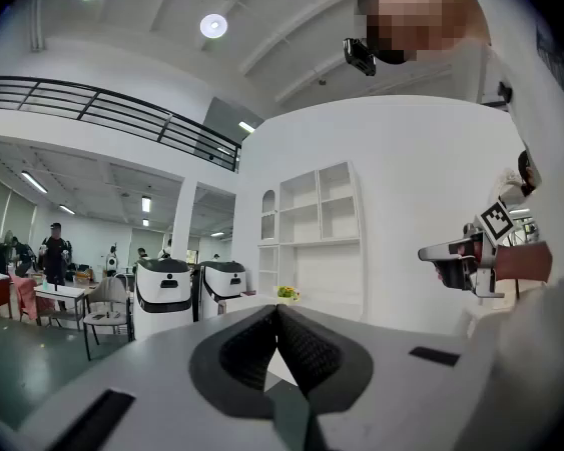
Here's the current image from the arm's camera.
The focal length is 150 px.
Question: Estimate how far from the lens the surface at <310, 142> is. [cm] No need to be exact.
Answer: 175

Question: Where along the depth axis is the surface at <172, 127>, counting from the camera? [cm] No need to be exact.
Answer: 208

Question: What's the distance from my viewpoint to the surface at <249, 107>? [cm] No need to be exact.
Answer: 339

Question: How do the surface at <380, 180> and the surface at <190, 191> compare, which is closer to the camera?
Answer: surface at <380, 180>

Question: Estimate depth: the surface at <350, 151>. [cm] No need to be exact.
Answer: 139

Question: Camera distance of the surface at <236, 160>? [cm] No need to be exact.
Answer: 306

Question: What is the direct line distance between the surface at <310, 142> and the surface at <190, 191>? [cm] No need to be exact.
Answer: 186

